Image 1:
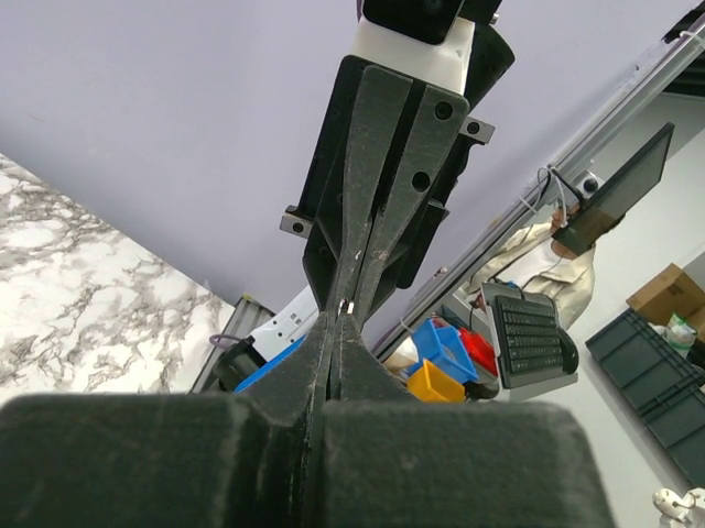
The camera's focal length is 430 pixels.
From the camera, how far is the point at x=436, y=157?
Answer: 18.7 cm.
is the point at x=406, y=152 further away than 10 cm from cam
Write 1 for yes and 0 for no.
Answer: 1
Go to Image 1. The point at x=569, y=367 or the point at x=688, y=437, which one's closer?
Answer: The point at x=569, y=367.
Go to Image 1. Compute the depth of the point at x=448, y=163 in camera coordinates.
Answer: 22.0 cm.
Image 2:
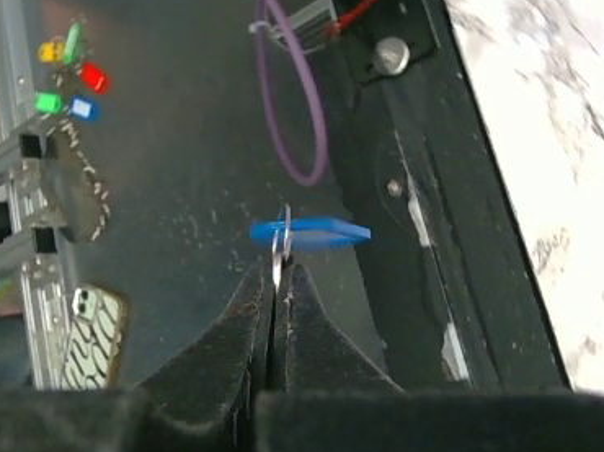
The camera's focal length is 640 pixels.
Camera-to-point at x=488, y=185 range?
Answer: 44.7 cm.
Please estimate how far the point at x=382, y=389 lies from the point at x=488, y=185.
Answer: 39.0 cm.
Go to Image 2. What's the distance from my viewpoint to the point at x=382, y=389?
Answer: 7.9 cm.
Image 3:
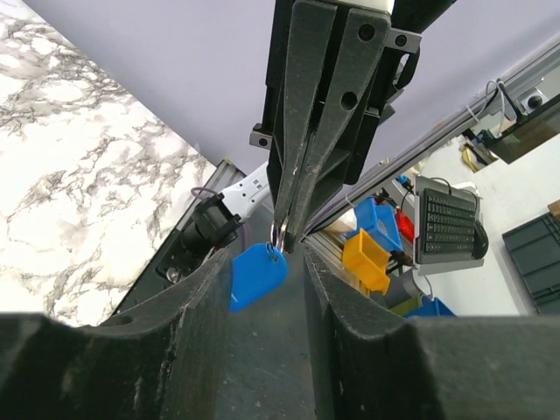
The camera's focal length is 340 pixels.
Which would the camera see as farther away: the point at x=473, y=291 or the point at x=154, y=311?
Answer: The point at x=473, y=291.
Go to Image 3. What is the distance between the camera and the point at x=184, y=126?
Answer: 88.0 cm.
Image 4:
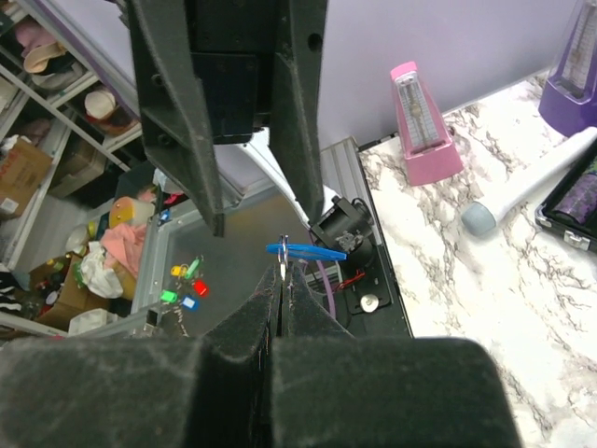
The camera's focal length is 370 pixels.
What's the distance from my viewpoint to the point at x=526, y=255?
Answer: 51.2 cm.
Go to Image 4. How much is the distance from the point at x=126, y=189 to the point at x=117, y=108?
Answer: 55.5 cm.
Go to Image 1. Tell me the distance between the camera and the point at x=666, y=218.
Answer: 266.3 cm.
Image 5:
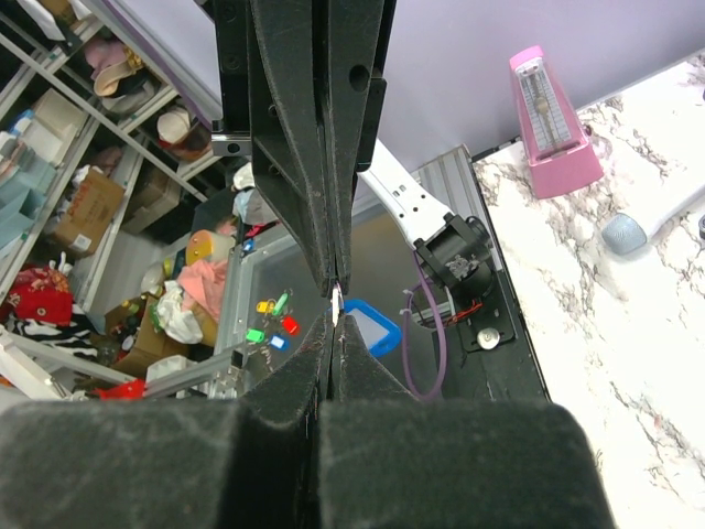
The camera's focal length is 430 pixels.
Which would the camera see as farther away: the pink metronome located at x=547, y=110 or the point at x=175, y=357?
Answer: The point at x=175, y=357.
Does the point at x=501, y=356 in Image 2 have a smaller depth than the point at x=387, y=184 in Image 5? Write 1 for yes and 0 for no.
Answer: 1
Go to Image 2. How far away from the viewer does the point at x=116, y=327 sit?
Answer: 65.9 cm.
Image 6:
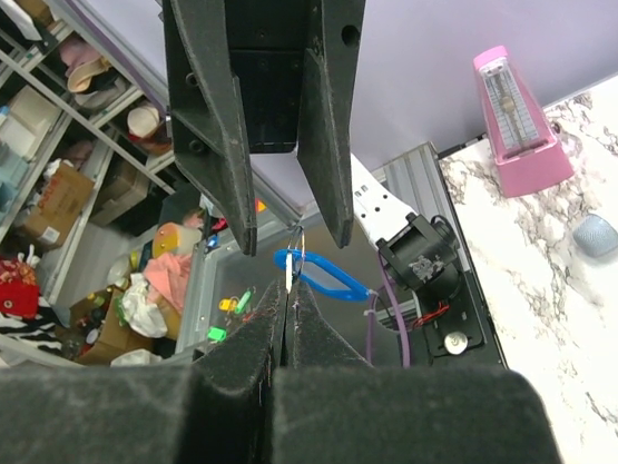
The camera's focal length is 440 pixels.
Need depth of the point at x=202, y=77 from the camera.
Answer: 15.0 cm.
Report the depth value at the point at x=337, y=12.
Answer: 16.6 cm.
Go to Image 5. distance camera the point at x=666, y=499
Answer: 40.2 cm.
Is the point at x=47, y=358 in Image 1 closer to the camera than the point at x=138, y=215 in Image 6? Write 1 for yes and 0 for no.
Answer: 1
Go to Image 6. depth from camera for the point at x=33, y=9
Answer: 202.1 cm.
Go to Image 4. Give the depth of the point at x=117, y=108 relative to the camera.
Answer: 224.3 cm.
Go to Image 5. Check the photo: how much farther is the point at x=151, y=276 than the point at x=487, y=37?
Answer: 199.0 cm.
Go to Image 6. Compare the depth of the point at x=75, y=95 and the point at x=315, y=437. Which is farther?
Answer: The point at x=75, y=95.
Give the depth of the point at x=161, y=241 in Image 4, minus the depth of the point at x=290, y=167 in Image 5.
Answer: 74.3 cm.
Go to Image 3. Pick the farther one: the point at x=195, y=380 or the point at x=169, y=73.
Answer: The point at x=169, y=73.
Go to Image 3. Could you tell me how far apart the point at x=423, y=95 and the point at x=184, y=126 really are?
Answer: 57.5 cm.
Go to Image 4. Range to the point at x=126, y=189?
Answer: 252.1 cm.
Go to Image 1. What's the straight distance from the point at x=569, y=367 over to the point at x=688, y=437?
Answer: 154.3 cm.
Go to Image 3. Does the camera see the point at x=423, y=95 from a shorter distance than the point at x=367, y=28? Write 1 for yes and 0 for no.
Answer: 0
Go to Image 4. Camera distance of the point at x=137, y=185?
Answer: 247.5 cm.
